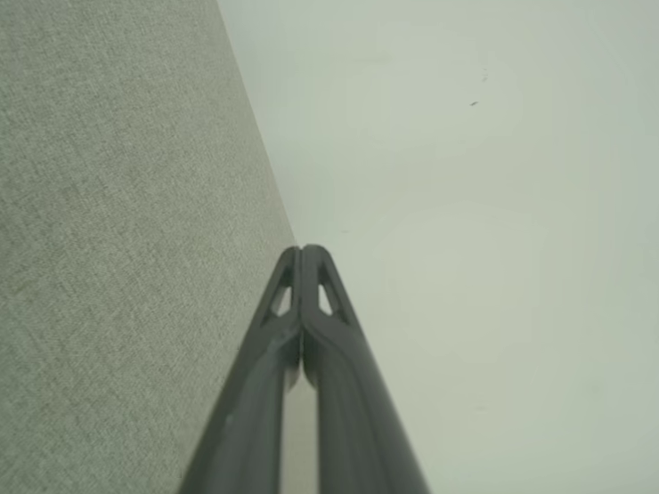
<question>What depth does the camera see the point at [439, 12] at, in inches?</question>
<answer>About 18.0 inches.</answer>
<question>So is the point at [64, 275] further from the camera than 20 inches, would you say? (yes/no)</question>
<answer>no</answer>
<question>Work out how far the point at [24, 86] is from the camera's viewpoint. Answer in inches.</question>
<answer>Maybe 6.9 inches.</answer>
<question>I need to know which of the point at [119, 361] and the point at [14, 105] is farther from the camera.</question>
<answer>The point at [119, 361] is deeper.</answer>
